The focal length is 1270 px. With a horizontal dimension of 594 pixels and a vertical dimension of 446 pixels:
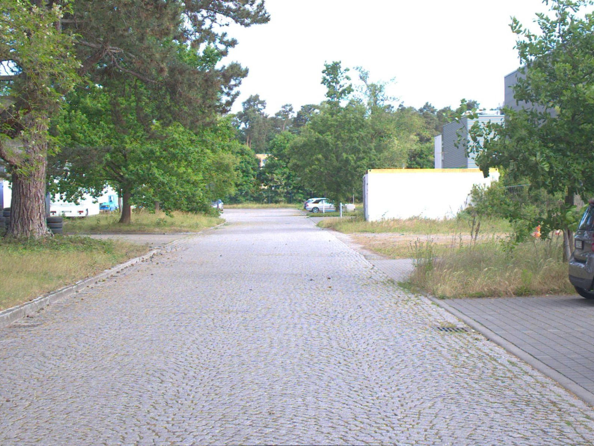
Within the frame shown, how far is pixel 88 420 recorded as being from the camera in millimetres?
8944

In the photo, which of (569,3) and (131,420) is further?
(569,3)

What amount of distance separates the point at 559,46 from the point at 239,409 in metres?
14.4

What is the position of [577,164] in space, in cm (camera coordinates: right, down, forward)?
(469, -97, 2129)

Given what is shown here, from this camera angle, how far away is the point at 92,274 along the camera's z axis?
78.9 feet

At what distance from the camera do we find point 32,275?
71.0 ft

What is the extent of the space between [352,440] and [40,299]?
468 inches

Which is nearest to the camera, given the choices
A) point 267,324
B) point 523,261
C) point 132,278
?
point 267,324

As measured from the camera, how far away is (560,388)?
11.1 meters

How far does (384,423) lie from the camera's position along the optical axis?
28.9ft

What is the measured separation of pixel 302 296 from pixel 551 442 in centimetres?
1215

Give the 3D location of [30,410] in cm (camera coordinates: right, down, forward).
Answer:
(-199, 139, 949)

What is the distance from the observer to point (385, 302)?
1979 cm

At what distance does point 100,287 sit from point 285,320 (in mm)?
7895

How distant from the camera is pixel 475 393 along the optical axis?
10.4m

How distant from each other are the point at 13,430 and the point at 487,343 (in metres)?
7.10

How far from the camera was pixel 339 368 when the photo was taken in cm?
1175

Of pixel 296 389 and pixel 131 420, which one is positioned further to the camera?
pixel 296 389

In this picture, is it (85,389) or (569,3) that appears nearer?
(85,389)

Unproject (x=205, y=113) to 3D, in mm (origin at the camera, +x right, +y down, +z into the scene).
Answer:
(-2880, -3397, 39805)

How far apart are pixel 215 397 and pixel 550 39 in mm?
14720

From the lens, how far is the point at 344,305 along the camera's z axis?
18.8 meters

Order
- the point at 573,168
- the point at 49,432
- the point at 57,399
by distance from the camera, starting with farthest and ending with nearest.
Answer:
the point at 573,168
the point at 57,399
the point at 49,432
